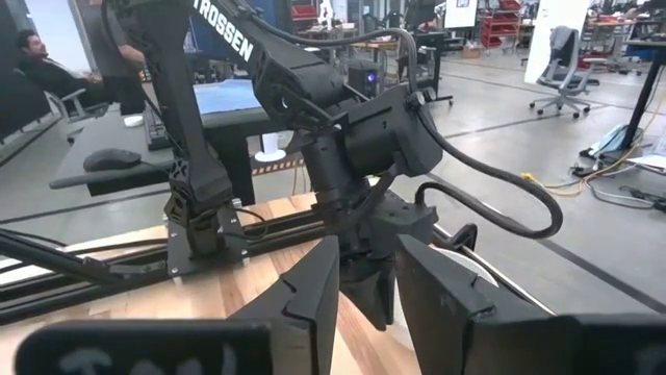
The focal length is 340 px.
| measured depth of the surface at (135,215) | 2.4 meters |
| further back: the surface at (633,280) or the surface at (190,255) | the surface at (633,280) |
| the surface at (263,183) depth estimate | 2.9 meters |
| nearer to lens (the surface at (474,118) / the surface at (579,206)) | the surface at (579,206) |
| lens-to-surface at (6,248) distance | 0.4 meters |
